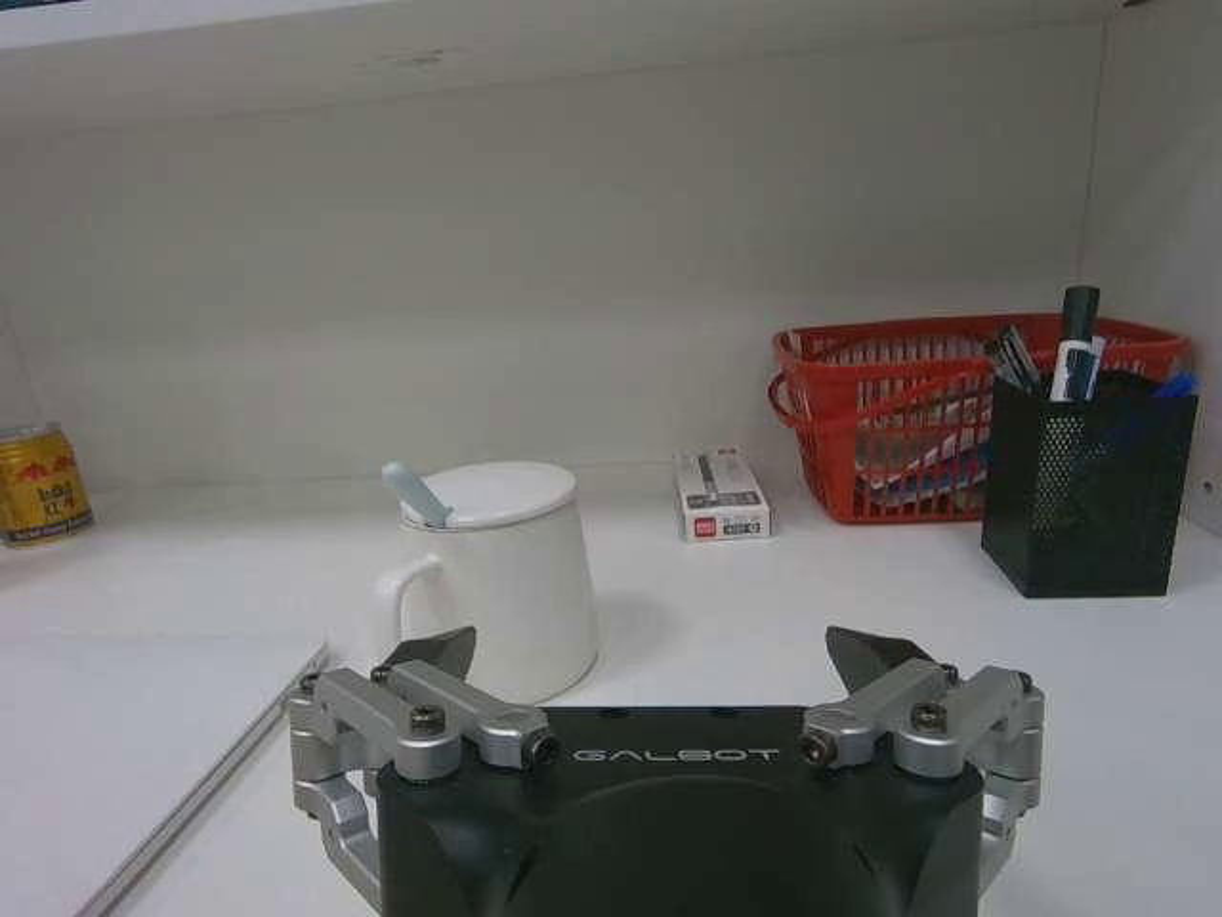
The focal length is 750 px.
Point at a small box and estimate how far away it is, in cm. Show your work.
Location: (722, 499)
Edges: (675, 498), (763, 492)
Size in the image = sqrt((763 - 675)^2 + (498 - 492)^2) = 88 px
True size: about 6.2 cm
Depth = focal length * true size / size in the image = 750 * 6.2 / 88 = 52.8 cm
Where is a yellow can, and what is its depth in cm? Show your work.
Location: (41, 482)
Edges: (46, 423), (46, 539)
Size in the image = 539 - 423 = 116 px
True size: about 9.5 cm
Depth = focal length * true size / size in the image = 750 * 9.5 / 116 = 61.4 cm
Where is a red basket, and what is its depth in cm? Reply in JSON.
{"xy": [917, 411], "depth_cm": 47.3}
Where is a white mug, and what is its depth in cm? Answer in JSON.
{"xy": [495, 572], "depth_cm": 32.9}
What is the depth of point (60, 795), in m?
0.299
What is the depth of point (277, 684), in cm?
36.1
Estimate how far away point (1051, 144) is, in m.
0.575
